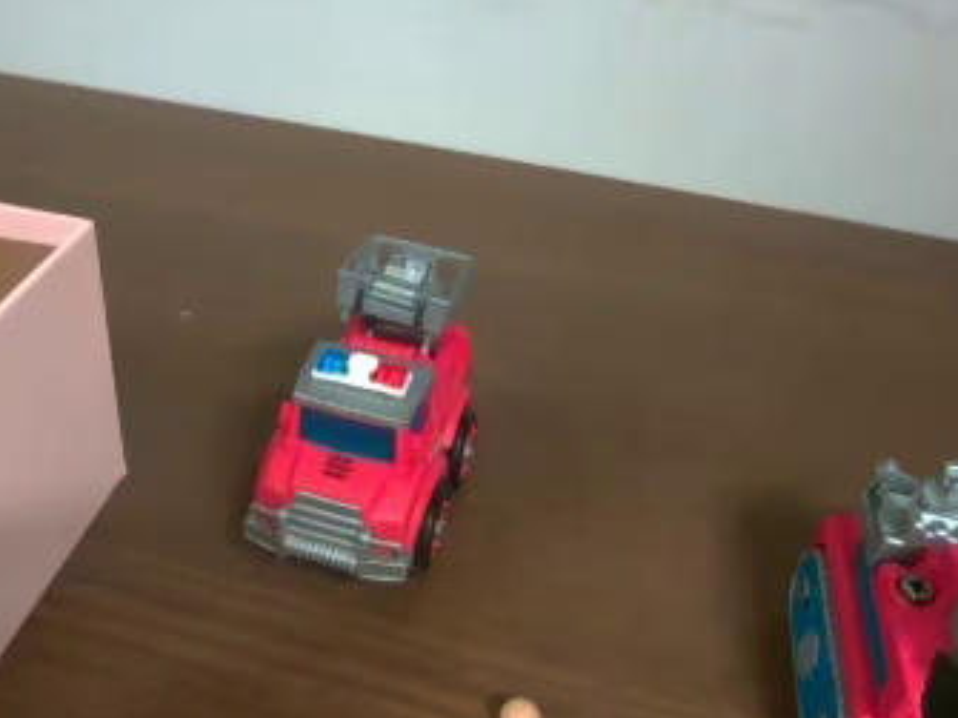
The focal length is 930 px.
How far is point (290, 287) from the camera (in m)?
0.458
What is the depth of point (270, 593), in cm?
30.5
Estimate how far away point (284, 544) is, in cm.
29.6
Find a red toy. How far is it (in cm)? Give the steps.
Position in the image: (364, 467)
Endpoints: (333, 566), (438, 249)
Span in the image = sqrt((438 - 333)^2 + (566 - 249)^2) = 334 px
Real span ≈ 11.3 cm
Depth = focal length * real span / span in the image = 930 * 11.3 / 334 = 31.5 cm
